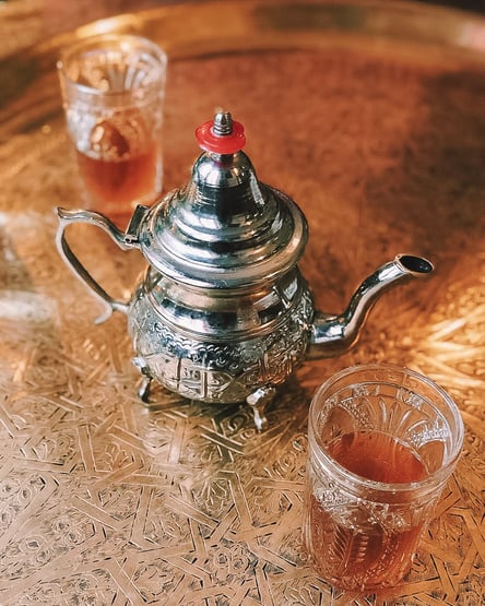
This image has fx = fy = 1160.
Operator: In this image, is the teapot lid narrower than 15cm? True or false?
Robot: True.
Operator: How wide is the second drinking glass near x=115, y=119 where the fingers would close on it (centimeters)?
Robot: 5.5
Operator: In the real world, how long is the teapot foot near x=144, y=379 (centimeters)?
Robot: 2.1
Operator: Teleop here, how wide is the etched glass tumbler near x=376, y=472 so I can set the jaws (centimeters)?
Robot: 6.0
